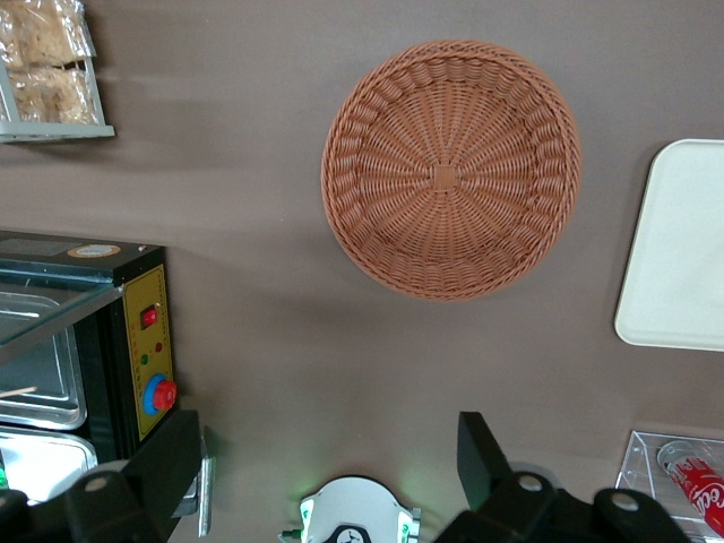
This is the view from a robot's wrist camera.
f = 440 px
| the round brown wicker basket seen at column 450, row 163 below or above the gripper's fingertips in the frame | above |
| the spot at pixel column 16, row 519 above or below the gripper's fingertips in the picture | below |
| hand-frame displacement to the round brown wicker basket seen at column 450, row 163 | 5 inches to the right; 5 inches up; 16 inches forward |
